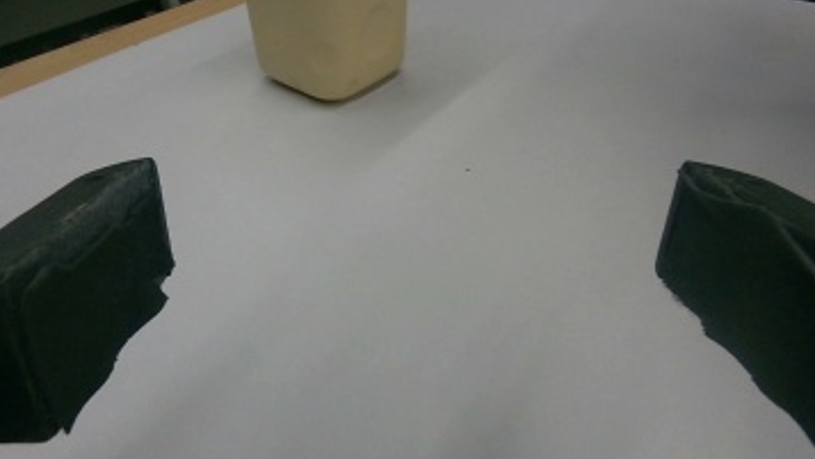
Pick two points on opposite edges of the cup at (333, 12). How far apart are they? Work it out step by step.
Physical size ~ 9.7 cm
Edges: (249, 12), (405, 12)
Size in pixels = 405 - 249 = 156 px
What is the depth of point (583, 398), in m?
0.170
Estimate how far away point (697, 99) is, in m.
0.324
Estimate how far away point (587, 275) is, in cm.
21.2
